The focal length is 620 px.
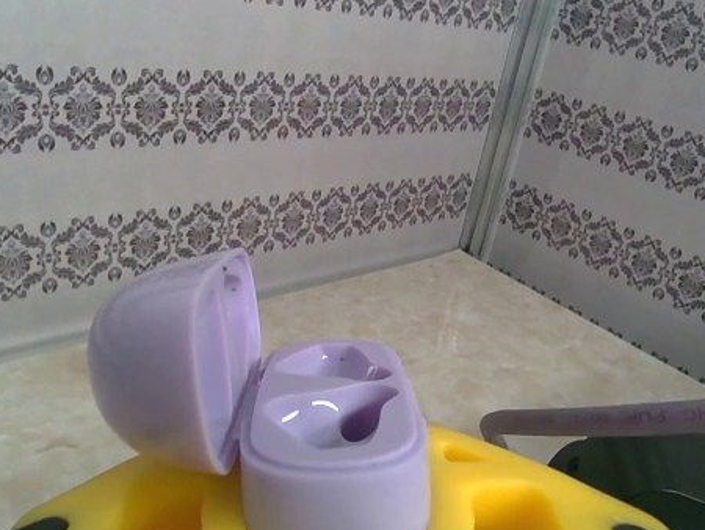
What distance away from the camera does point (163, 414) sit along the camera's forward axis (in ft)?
0.200

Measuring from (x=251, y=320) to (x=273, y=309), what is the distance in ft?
1.882

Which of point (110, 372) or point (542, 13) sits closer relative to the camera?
point (110, 372)

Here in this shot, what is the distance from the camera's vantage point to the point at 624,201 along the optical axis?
2.552 ft

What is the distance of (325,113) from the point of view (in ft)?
2.201

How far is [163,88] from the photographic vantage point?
537 mm

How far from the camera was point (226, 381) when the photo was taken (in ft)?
0.233

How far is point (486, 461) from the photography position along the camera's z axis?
78 mm

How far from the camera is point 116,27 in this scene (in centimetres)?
48.8

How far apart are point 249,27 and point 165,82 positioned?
0.098 meters

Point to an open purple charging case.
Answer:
[337, 469]

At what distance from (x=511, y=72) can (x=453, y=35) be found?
13.1 cm

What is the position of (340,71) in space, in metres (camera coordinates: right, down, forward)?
(-0.013, -0.210, 0.659)

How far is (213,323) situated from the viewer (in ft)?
0.232

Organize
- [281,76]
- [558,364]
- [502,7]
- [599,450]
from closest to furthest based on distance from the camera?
[599,450], [281,76], [558,364], [502,7]

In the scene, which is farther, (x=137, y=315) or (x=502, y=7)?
(x=502, y=7)

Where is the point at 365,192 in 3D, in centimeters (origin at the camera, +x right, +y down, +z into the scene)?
(1.6, -9.1, 76.8)

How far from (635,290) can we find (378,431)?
31.60 inches
